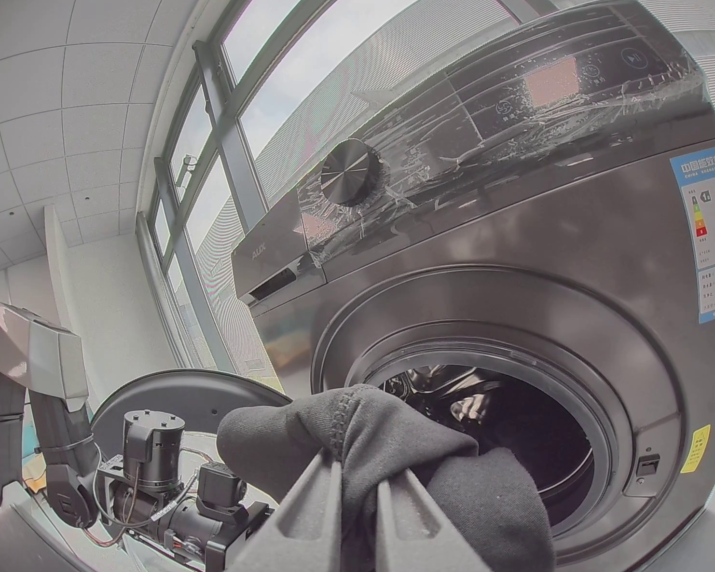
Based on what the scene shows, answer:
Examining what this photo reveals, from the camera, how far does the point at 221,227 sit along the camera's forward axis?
1.760 metres

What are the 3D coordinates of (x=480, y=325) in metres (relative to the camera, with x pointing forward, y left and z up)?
(0.194, -0.102, -0.031)

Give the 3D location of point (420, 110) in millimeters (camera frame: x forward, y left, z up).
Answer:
(176, -50, 140)

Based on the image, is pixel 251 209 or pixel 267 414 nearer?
pixel 267 414

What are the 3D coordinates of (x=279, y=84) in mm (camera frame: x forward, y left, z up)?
(1141, 413, 1114)

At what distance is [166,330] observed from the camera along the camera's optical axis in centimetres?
291.3

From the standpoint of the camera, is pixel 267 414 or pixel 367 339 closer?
pixel 267 414

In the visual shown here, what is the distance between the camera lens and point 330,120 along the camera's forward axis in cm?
99.7

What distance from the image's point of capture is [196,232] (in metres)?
2.142

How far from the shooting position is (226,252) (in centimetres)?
179.0

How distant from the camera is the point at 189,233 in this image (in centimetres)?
227.4

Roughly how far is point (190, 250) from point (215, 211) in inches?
30.43

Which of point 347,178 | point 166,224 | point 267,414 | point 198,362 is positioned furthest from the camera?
point 198,362

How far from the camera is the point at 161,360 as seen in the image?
274.4 cm

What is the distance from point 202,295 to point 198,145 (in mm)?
1419

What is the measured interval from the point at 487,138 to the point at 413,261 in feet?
0.357

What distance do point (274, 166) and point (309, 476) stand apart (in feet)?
4.875

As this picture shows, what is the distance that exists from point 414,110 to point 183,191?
106.27 inches

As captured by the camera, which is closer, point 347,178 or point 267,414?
point 267,414

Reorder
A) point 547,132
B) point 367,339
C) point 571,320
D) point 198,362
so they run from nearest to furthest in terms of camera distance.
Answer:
point 547,132, point 571,320, point 367,339, point 198,362

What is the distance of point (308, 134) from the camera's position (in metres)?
1.092

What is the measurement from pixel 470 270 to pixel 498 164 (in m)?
0.079

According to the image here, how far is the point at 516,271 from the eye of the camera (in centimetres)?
16.4
